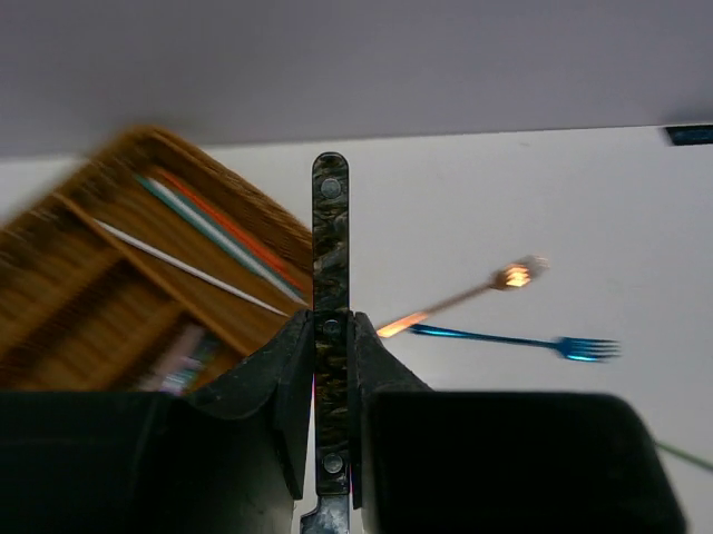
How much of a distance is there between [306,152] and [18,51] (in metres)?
0.296

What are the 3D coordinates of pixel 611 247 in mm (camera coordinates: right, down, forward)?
(311, -28, 513)

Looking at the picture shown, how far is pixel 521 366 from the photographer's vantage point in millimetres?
448

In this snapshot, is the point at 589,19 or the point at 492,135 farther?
the point at 492,135

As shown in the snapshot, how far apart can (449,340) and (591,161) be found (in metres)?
0.322

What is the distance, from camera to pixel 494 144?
569mm

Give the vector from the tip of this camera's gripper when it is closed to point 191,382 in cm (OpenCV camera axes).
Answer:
(-14.4, 8.9, 26.4)

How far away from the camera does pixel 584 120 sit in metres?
0.581

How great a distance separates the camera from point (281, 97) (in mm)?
484

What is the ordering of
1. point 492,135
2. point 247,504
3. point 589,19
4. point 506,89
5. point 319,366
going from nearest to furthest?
point 247,504 → point 319,366 → point 589,19 → point 506,89 → point 492,135

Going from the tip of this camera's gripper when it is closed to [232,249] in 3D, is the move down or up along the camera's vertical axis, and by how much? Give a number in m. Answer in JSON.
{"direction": "up", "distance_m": 0.040}

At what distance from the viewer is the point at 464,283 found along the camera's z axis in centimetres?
48.3

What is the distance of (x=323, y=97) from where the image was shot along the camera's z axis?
1.612 ft

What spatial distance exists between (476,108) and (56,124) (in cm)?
48.4

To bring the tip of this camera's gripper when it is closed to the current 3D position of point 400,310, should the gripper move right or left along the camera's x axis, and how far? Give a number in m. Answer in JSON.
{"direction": "right", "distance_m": 0.061}

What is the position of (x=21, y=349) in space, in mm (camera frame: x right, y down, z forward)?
(-290, 70, 385)

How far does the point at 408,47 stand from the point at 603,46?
220 millimetres

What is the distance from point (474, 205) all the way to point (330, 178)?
1.370 feet

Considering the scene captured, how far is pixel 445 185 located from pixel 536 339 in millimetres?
210

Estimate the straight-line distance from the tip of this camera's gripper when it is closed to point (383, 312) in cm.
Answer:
31.8

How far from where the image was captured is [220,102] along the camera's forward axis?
1.574 ft

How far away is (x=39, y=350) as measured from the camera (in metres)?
0.401

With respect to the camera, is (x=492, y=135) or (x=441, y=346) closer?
(x=441, y=346)

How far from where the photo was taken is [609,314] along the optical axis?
477 millimetres

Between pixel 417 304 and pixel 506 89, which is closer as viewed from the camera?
pixel 417 304

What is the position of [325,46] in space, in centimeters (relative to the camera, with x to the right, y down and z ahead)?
(-2.2, -22.4, 43.1)

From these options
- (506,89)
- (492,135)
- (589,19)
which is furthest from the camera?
(492,135)
